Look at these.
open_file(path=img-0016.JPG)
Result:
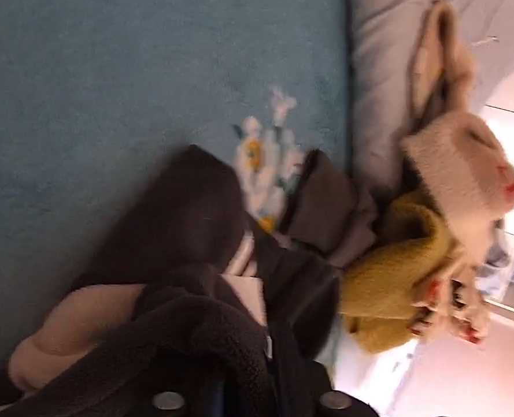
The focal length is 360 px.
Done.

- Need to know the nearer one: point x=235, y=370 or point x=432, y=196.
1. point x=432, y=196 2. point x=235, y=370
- 2
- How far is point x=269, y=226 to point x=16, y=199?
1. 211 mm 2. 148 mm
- 1
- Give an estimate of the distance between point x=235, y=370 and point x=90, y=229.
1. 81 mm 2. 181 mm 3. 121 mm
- 3
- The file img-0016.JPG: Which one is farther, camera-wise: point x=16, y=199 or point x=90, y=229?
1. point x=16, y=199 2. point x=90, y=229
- 2
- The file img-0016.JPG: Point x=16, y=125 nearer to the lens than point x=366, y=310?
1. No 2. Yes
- 2
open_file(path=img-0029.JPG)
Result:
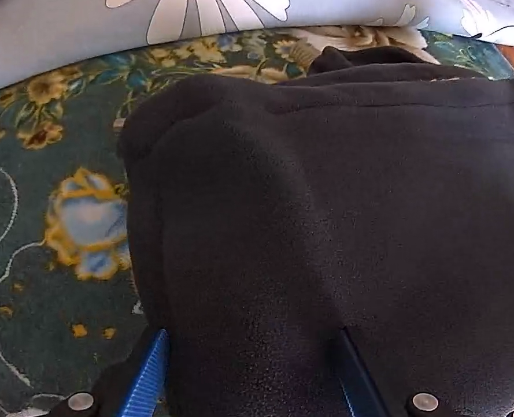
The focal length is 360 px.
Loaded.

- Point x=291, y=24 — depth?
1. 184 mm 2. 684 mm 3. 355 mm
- 3
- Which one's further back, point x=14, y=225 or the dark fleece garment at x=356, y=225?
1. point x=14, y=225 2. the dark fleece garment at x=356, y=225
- 1
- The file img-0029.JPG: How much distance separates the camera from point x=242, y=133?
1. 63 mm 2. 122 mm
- 2
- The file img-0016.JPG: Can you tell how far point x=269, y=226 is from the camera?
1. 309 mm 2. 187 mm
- 1
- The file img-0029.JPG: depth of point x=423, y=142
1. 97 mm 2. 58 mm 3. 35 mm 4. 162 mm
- 4
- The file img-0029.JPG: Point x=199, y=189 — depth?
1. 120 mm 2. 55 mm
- 1
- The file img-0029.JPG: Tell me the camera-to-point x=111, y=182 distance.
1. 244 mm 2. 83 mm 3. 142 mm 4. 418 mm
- 1
